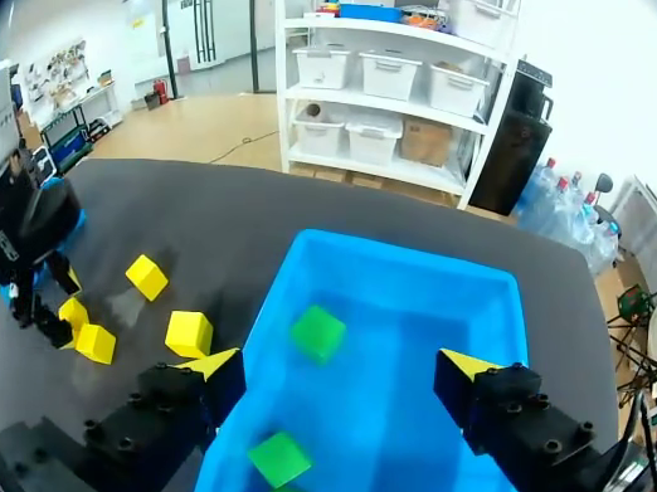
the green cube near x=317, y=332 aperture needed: 35 millimetres
